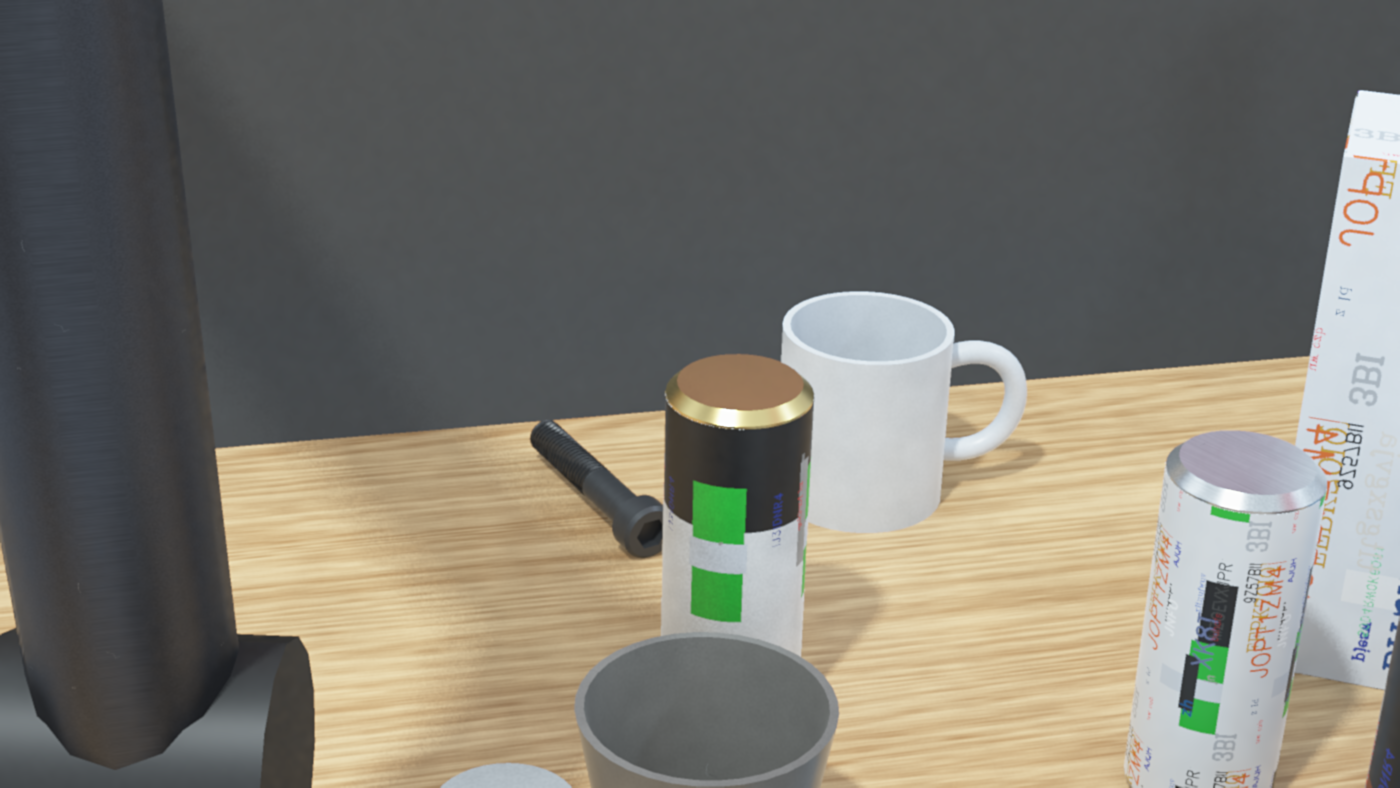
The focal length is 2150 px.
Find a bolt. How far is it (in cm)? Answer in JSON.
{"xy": [603, 490], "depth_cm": 92.7}
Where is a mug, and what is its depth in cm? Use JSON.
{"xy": [886, 406], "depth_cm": 90.8}
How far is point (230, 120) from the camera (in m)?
1.06
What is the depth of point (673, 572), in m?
0.78
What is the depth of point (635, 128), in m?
1.11
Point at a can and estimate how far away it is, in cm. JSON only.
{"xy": [736, 499], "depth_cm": 75.6}
